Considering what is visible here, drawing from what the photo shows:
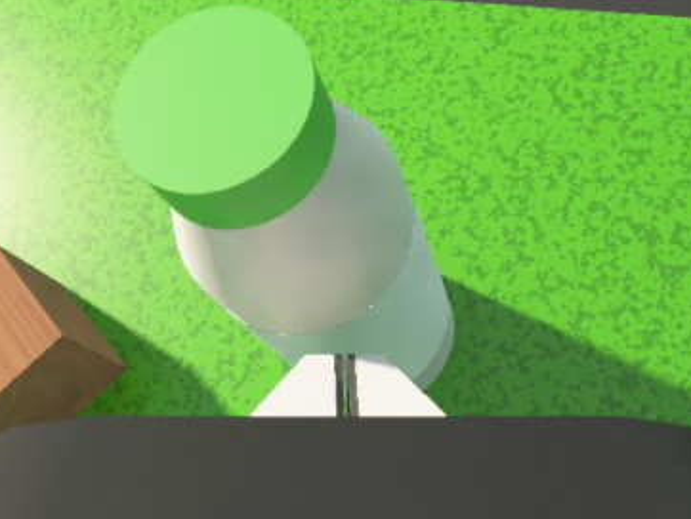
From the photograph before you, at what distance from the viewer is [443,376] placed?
0.723 ft

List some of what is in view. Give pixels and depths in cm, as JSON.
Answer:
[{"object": "block", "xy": [4, 348], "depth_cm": 21.1}, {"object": "bottle", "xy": [283, 193], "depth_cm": 12.1}]

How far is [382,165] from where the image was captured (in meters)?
0.144

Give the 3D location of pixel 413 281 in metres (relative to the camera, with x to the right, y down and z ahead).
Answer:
(0.013, 0.004, 0.166)

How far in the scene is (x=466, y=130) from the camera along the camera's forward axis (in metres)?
0.243

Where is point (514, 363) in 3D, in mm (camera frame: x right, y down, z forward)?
(42, 26, 217)

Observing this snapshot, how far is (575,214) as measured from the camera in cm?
22.8

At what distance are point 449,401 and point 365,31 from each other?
0.382 ft

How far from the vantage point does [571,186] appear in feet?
0.756

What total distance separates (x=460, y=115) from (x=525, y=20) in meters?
0.035

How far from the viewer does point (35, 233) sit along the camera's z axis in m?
0.264

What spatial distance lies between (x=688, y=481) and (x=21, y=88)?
263mm

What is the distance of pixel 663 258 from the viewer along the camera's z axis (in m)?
0.218

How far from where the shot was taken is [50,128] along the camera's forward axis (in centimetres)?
27.7
